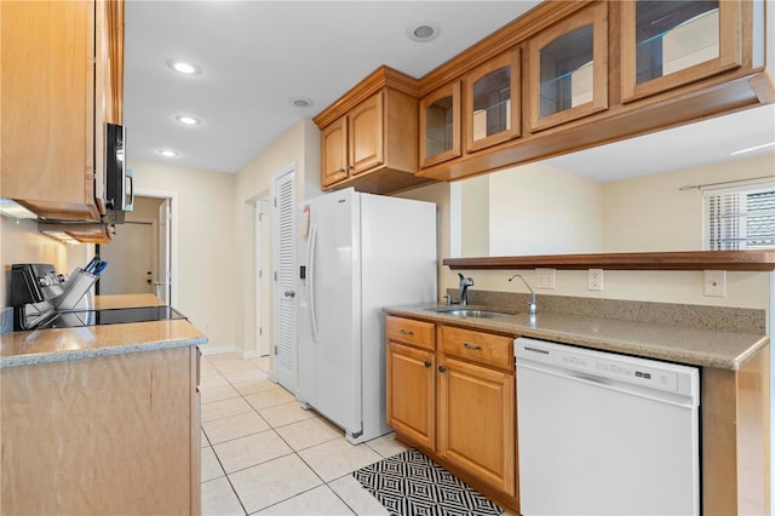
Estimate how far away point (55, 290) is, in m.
1.59
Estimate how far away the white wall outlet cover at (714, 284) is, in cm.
152.9
